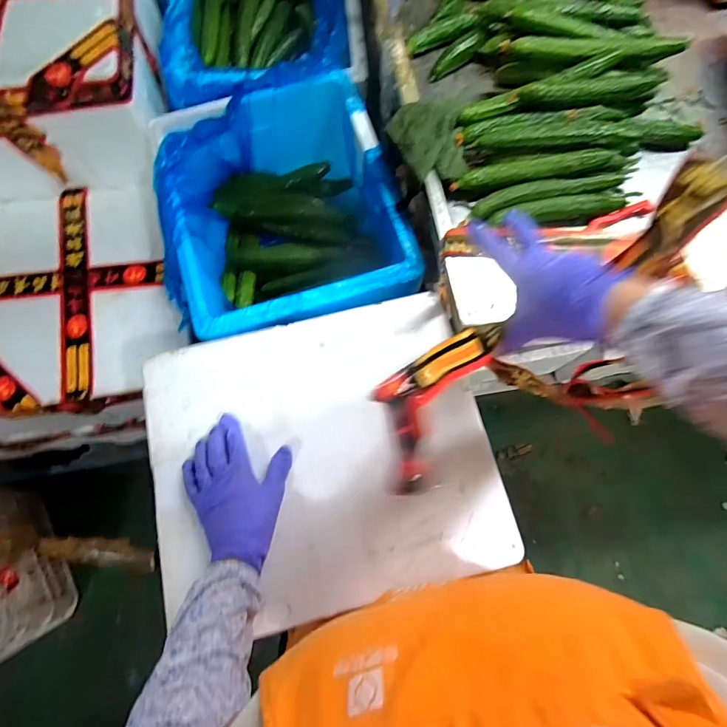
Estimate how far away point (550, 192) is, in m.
0.609
